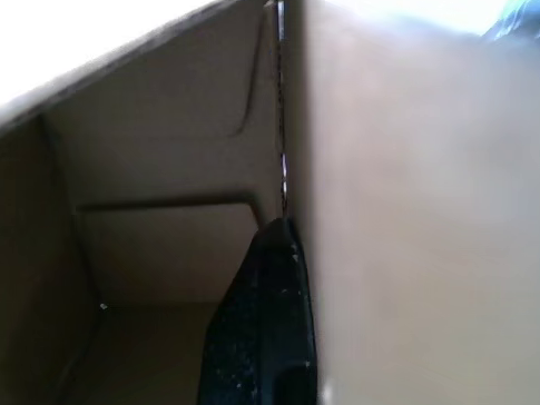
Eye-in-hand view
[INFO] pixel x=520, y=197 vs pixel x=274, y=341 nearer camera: pixel x=274, y=341
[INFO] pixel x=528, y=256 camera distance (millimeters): 93
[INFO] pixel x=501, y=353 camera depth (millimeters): 74
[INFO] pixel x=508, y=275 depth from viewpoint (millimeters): 91
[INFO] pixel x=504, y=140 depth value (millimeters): 113
